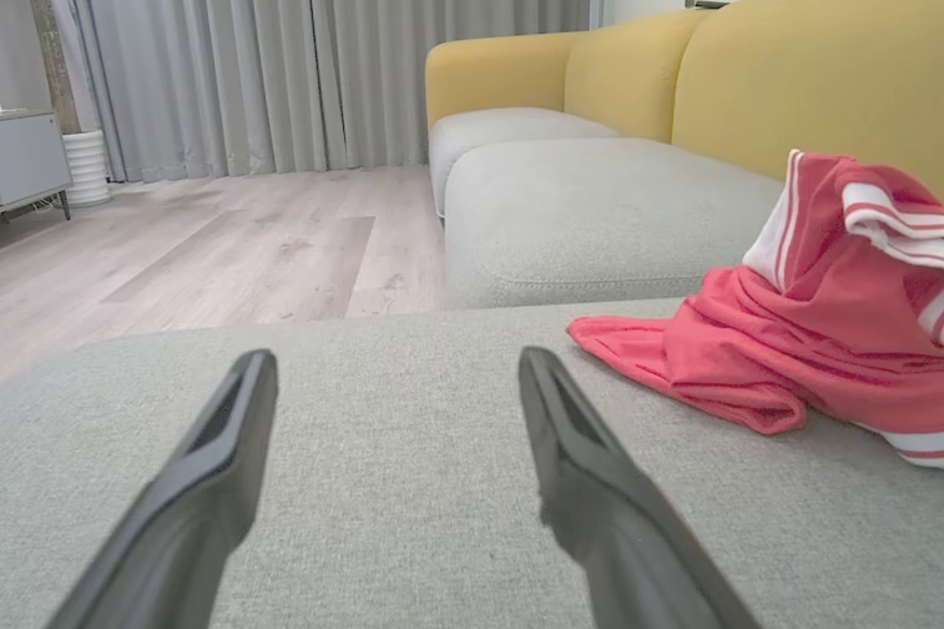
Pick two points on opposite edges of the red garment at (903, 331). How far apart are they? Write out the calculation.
Physical span ≈ 10.0 cm
Edges: (879, 434), (936, 200)
Span in the image = √((936 − 879)² + (434 − 200)²) = 241 px
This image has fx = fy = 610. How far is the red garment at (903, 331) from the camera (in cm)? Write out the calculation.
Depth = focal length × physical span / span in the image = 610 × 10.0 / 241 = 25.3 cm
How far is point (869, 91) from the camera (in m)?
0.871
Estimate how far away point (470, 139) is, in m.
1.921
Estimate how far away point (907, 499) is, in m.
0.239
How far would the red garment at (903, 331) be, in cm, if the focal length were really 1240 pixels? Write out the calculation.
Depth = focal length × physical span / span in the image = 1240 × 10.0 / 241 = 51.5 cm
